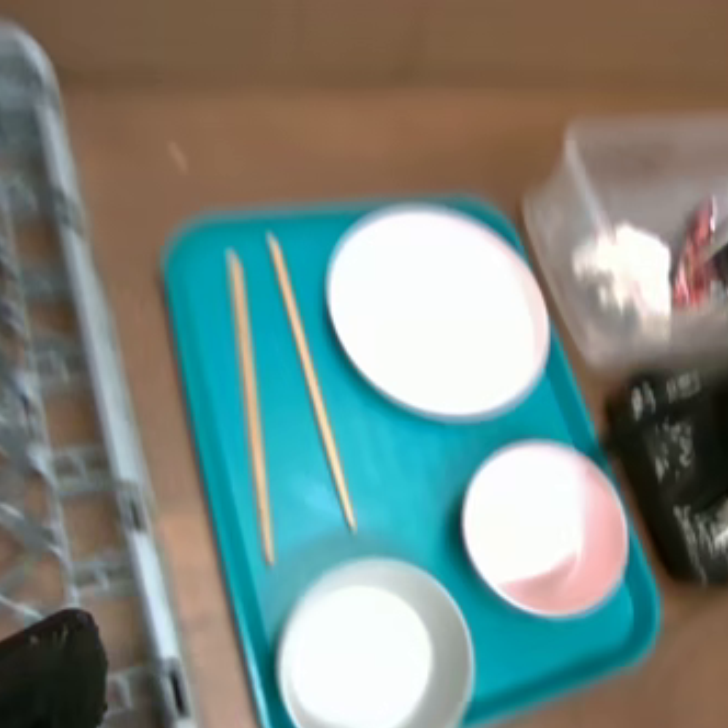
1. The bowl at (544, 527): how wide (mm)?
In reality, the bowl at (544, 527) is 127 mm wide.
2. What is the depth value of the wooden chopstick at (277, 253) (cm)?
The wooden chopstick at (277, 253) appears at a camera distance of 57.3 cm.
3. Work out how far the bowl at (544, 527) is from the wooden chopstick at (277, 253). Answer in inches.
The bowl at (544, 527) and the wooden chopstick at (277, 253) sit about 11.9 in from each other.
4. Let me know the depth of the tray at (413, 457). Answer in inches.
From where the picture was taken, the tray at (413, 457) is about 21.3 in away.
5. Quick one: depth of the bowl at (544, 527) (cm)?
In this image, the depth of the bowl at (544, 527) is roughly 53.7 cm.
